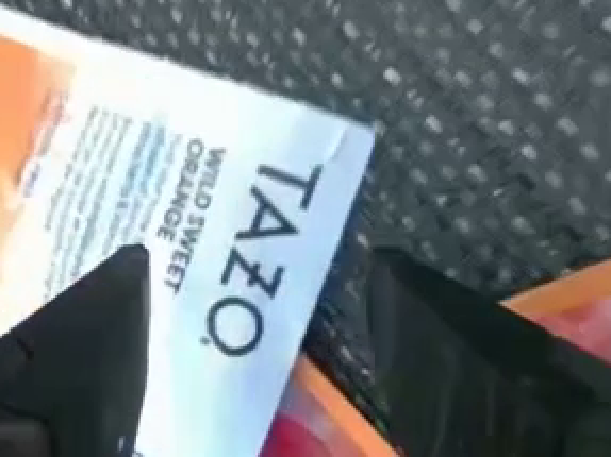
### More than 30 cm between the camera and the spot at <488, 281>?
no

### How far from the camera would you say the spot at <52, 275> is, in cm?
12 cm

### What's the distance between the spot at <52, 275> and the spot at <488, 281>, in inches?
3 in

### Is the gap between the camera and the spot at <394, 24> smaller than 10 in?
yes

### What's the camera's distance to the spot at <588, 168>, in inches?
4 in

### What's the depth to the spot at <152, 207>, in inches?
5 in

